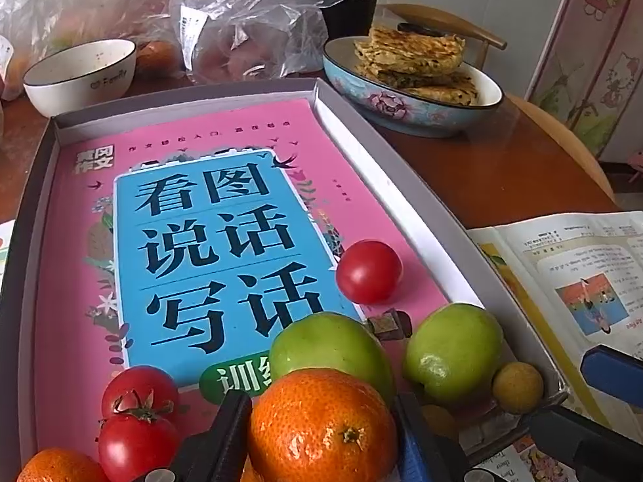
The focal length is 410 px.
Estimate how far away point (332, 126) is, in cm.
30.3
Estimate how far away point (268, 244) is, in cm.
21.8
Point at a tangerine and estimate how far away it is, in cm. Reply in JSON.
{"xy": [323, 437], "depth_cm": 9.3}
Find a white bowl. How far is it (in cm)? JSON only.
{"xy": [79, 90], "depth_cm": 25.8}
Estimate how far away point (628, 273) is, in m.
0.276
